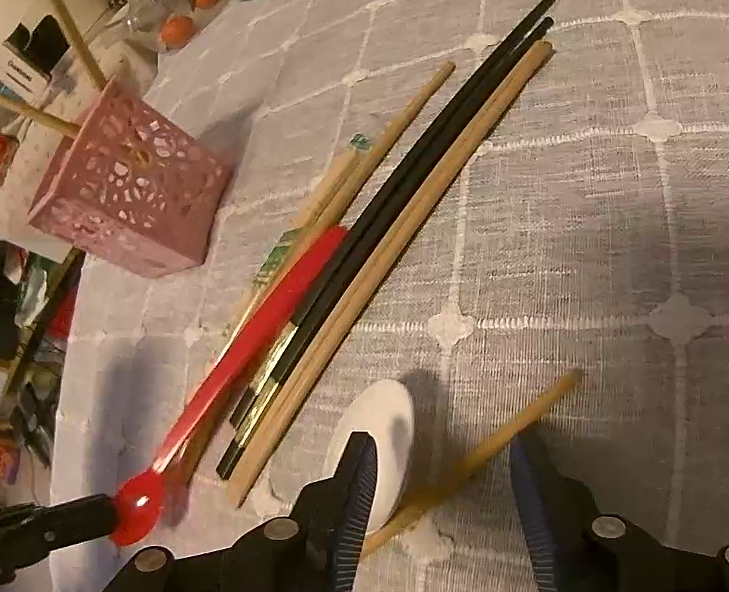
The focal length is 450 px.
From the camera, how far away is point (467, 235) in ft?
0.496

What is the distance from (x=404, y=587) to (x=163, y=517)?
14.5 centimetres

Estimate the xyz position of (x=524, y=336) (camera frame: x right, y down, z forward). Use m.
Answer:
(0.047, 0.012, 0.127)

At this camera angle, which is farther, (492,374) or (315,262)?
(315,262)

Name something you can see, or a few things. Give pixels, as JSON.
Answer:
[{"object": "white spoon", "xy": [381, 436]}, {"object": "lone wooden chopstick", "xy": [516, 425]}]

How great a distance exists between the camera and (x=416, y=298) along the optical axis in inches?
6.06

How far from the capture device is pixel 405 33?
0.711 ft

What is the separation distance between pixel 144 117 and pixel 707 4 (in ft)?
0.905

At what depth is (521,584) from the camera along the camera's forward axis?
0.329ft

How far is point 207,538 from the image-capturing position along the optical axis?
0.177 m

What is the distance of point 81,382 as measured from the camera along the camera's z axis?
0.309 m

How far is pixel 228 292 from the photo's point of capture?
0.218 m

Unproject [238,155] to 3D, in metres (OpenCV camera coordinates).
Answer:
(-0.079, -0.086, 0.261)

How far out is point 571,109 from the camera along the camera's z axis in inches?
5.67

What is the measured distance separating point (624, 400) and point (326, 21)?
0.293 meters

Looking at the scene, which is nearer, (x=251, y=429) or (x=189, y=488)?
(x=251, y=429)

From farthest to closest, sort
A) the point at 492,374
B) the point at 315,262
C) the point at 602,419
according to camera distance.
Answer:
the point at 315,262, the point at 492,374, the point at 602,419

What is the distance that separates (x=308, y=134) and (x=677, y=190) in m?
0.178
